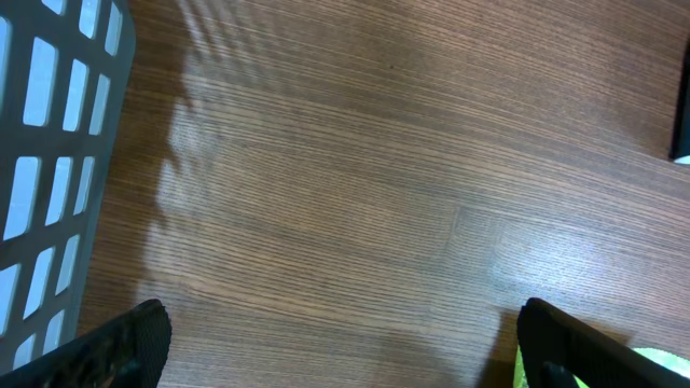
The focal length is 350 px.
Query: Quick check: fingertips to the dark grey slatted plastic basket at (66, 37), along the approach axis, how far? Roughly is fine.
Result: Something like 7 centimeters.
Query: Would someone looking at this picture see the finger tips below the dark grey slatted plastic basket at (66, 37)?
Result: Yes.
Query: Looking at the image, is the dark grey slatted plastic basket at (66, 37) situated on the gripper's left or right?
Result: left
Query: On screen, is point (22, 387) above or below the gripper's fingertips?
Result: In the photo, point (22, 387) is below the gripper's fingertips.
